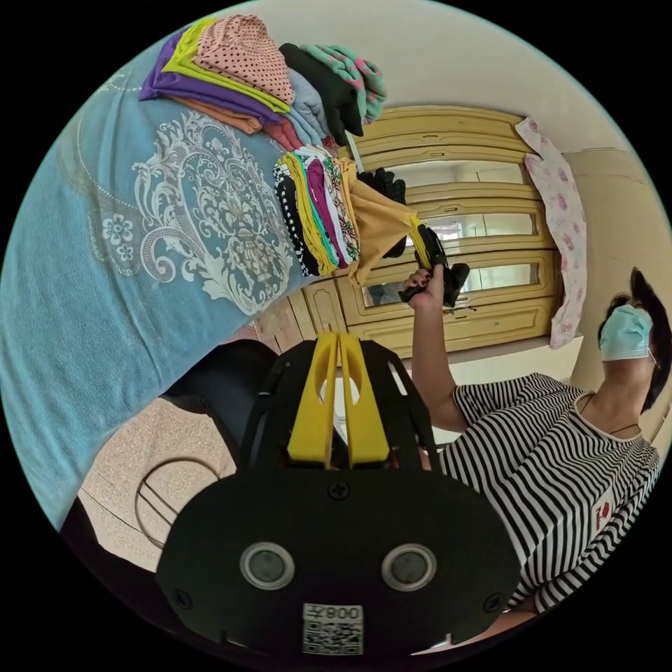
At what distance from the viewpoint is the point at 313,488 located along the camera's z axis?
0.047 meters

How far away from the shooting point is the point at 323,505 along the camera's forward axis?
4.3cm

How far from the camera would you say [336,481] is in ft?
0.161

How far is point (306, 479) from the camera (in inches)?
1.95

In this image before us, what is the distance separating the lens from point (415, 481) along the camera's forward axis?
48 mm

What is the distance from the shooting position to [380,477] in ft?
0.163

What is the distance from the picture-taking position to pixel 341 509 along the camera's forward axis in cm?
4.2

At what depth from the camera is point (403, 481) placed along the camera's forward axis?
0.048m
